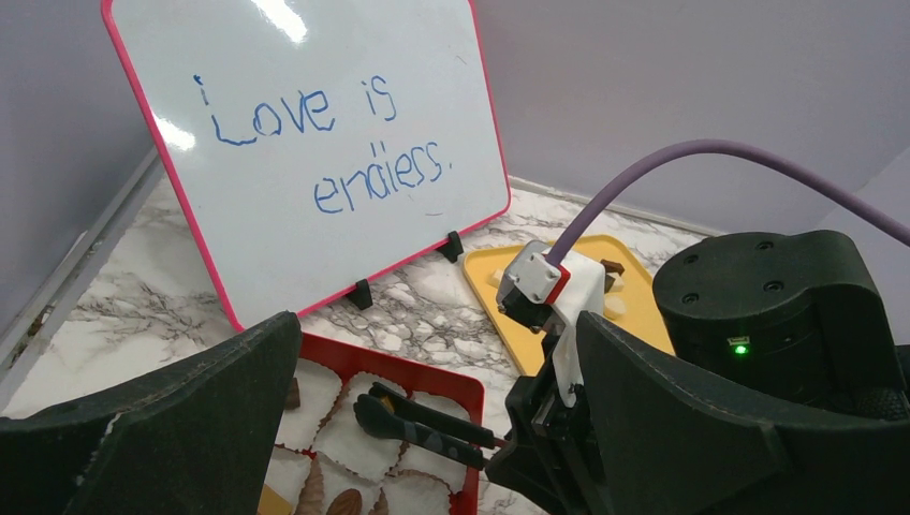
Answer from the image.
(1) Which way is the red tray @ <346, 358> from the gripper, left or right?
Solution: left
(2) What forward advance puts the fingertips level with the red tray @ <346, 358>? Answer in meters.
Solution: 0.125 meters
